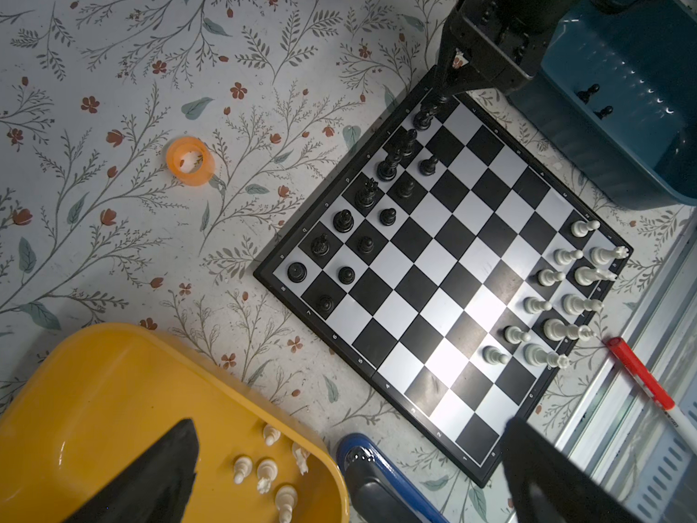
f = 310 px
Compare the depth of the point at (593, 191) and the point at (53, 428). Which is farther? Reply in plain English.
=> The point at (593, 191) is further.
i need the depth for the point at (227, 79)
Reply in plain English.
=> Looks like 12.6 inches.
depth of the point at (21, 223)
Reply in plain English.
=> The camera is 11.3 inches from the point at (21, 223).
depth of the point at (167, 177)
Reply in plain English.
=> I'd estimate 12.0 inches.
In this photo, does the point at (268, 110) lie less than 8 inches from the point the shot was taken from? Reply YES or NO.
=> NO
